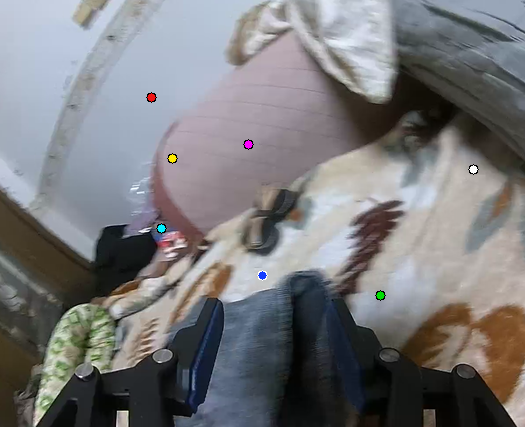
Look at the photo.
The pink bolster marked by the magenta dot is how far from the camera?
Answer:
0.453 m
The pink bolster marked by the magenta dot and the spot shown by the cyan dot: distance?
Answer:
0.358 m
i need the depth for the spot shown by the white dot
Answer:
0.209 m
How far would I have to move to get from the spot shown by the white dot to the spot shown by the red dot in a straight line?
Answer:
0.792 m
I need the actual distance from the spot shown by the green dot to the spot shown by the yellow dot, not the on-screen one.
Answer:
0.497 m
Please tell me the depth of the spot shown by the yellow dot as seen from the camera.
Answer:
0.556 m
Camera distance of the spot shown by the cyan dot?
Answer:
0.669 m
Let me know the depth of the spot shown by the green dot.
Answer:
0.209 m
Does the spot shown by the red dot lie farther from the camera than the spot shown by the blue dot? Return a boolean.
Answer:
True
